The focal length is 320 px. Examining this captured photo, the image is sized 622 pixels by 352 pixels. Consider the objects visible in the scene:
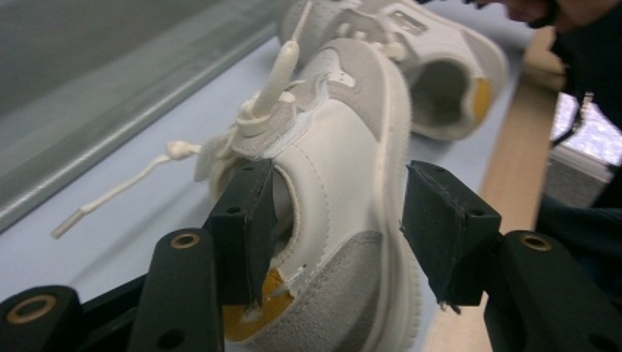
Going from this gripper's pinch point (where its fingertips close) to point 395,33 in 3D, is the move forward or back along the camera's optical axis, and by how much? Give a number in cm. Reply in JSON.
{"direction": "forward", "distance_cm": 7.5}

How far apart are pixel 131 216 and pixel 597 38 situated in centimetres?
36.6

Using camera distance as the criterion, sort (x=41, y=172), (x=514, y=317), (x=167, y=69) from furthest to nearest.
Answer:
(x=167, y=69) → (x=41, y=172) → (x=514, y=317)

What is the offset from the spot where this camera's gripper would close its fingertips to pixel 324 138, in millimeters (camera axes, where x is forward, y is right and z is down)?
(2, -5, -21)

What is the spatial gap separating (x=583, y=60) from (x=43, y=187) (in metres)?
0.409

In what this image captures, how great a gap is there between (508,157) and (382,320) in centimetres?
19.4

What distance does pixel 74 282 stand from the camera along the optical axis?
0.488 ft

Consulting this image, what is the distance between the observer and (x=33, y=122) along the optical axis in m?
0.202

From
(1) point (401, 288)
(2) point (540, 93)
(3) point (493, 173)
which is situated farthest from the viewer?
(2) point (540, 93)

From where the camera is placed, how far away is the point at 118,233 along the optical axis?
165 millimetres

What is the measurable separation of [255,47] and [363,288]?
0.239 metres

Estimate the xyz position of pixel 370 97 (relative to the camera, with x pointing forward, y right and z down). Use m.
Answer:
(0.135, 0.025, -0.034)

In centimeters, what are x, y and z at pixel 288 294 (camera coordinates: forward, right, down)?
(9.3, -0.7, 3.4)

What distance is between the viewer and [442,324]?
151 millimetres

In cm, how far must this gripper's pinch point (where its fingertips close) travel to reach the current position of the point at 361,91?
5.2

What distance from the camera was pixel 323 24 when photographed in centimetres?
20.8

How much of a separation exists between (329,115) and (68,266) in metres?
0.145

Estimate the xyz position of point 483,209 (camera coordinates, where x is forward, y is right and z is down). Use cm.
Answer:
(7.5, 4.1, 0.8)

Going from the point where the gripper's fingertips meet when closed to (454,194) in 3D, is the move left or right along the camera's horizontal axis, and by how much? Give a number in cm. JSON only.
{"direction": "right", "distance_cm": 2.7}

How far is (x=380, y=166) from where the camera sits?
11.7cm

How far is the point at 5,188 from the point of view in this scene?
17.1 centimetres

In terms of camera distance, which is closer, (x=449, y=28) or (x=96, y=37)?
(x=449, y=28)

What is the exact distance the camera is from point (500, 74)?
20.0 cm

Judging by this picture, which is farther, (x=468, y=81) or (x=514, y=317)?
(x=468, y=81)

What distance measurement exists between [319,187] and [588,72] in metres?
0.311

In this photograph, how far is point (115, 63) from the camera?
244 millimetres

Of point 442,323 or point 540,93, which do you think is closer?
point 442,323
